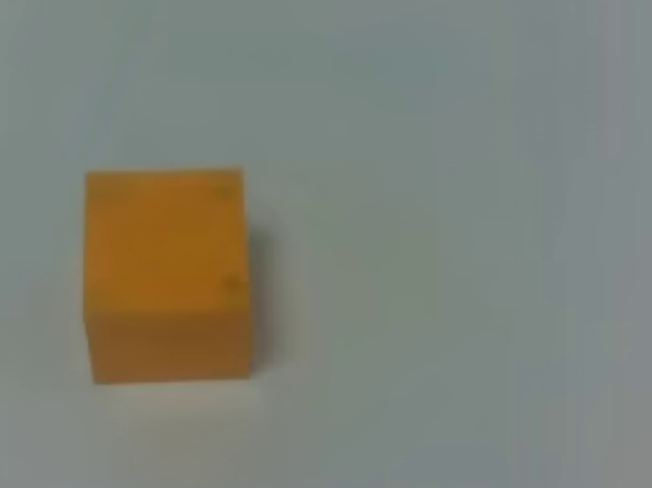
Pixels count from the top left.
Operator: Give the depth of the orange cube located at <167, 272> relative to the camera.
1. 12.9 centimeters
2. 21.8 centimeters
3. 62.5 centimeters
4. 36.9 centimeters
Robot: 4
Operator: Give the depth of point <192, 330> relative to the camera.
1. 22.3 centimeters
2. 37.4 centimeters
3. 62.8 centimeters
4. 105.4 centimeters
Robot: 2
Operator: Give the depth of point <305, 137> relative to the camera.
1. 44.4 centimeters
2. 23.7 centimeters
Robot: 1
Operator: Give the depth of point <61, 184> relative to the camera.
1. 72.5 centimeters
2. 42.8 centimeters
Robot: 2
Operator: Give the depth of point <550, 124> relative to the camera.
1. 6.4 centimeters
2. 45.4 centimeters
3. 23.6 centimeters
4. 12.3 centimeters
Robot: 2
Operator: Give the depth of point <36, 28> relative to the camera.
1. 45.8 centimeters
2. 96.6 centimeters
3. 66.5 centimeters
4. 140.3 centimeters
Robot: 1
